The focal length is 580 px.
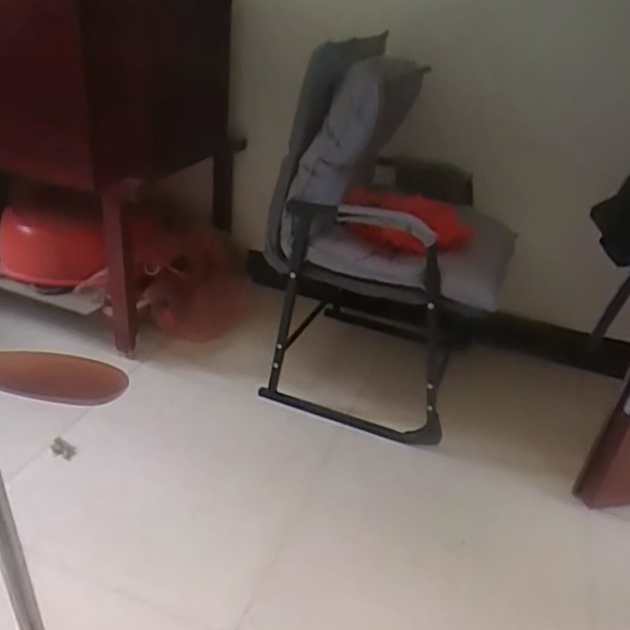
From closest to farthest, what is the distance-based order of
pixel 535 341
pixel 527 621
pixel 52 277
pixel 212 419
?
pixel 527 621 < pixel 212 419 < pixel 535 341 < pixel 52 277

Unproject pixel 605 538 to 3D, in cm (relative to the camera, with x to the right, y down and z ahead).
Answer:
(64.5, 49.6, 129.5)

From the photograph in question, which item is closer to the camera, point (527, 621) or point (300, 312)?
point (527, 621)

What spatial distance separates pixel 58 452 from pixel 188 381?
1.351 ft

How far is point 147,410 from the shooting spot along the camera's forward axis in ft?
5.263

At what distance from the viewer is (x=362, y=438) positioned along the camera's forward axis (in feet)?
4.878

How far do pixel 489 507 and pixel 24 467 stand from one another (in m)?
1.088

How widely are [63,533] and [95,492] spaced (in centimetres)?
11.8

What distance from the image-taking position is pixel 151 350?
190.0 cm

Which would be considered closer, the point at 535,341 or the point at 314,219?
the point at 314,219

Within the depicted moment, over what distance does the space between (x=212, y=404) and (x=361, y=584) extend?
719 mm

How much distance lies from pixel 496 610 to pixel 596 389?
0.978 meters

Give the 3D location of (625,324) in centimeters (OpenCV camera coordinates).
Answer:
(99.0, 3.1, 185.6)

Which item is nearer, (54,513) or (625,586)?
(625,586)

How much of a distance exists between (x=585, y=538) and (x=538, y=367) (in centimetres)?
70.6

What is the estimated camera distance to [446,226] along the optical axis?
4.962 ft

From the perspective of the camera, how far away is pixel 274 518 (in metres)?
1.400

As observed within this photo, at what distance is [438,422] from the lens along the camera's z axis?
59.03 inches

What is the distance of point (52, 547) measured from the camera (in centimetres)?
128.7

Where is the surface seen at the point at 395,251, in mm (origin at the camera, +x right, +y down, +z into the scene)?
(195, -154, 1401)

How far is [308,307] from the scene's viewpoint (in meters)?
2.080

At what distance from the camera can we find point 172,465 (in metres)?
1.522

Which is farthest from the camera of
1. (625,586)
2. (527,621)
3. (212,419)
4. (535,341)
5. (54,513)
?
(535,341)
